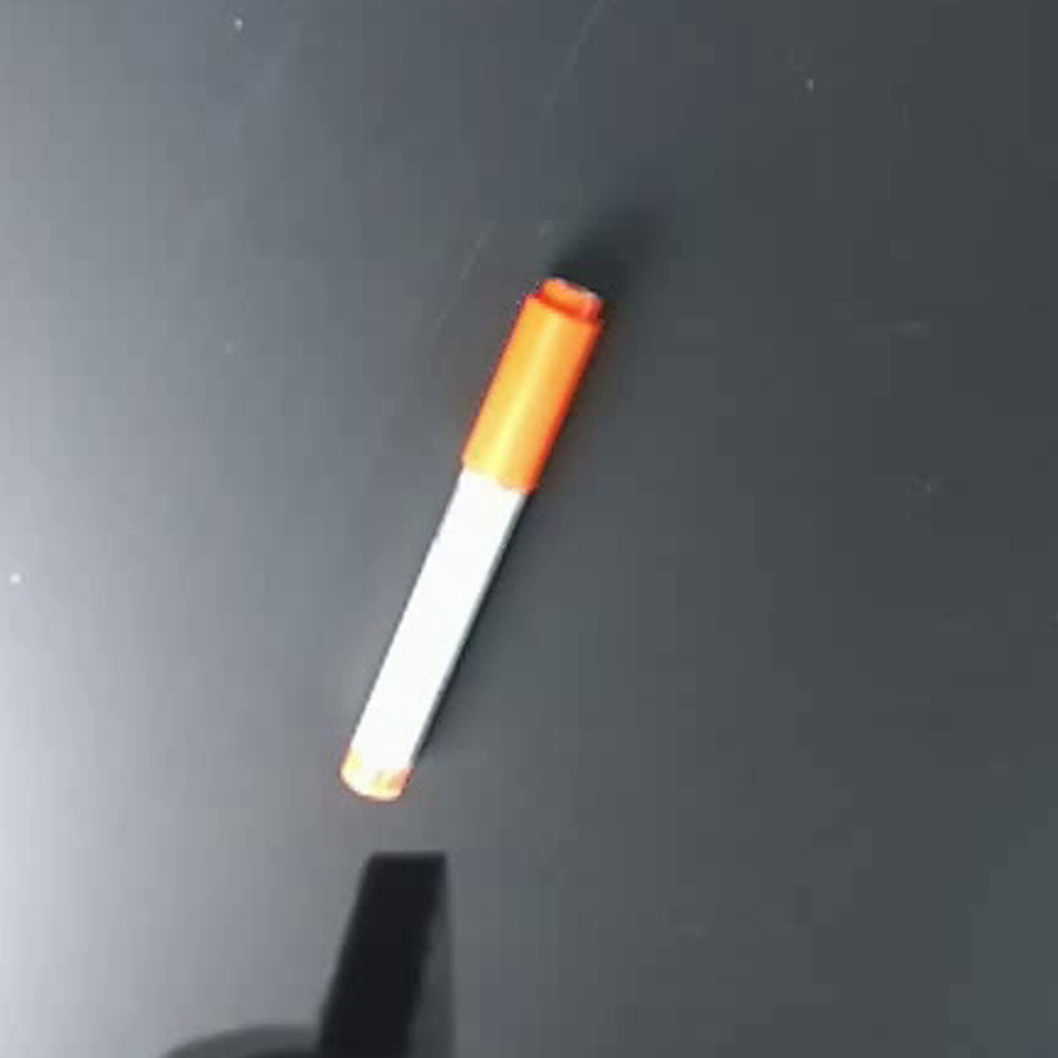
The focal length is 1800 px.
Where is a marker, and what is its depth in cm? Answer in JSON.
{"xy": [537, 375], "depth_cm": 41.8}
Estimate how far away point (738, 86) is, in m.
0.416
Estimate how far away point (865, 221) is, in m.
0.438
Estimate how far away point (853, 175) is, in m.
0.432
